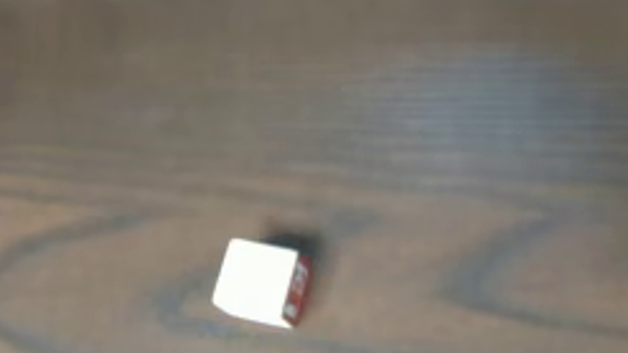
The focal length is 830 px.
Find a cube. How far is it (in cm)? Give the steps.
Location: (260, 290)
Opposite edges: (219, 272), (305, 293)
Size in pixels = sqrt((305 - 219)^2 + (293 - 272)^2) = 89 px
Real size: about 3.8 cm
Distance from the camera = focal length * real size / size in pixels = 830 * 3.8 / 89 = 35.4 cm
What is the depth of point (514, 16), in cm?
41.8
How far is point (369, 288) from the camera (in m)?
0.38
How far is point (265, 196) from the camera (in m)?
0.40
